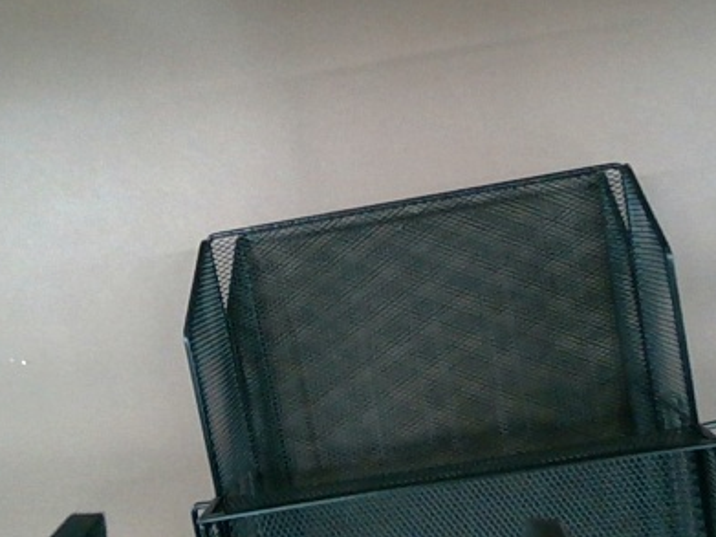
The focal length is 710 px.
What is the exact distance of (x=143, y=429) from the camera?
19.54 inches

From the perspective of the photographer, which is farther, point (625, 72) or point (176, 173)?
point (176, 173)

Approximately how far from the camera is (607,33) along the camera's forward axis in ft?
1.472

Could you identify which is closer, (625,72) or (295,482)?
(625,72)

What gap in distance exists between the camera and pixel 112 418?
19.60 inches

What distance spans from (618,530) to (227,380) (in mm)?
233

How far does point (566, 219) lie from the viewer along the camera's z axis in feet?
1.496

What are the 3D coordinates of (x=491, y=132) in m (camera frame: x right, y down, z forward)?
(0.087, -0.088, 0.460)

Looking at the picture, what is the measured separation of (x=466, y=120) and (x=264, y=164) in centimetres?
13.6

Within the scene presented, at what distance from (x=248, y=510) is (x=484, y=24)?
0.326 metres

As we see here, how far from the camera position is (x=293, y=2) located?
46.6 centimetres

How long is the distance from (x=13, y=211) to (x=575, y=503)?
0.412 meters

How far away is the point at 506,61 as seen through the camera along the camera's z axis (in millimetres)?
456

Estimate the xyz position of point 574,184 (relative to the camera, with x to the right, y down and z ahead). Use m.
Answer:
(0.139, -0.054, 0.454)

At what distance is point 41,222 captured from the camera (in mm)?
493

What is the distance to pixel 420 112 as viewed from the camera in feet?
1.521
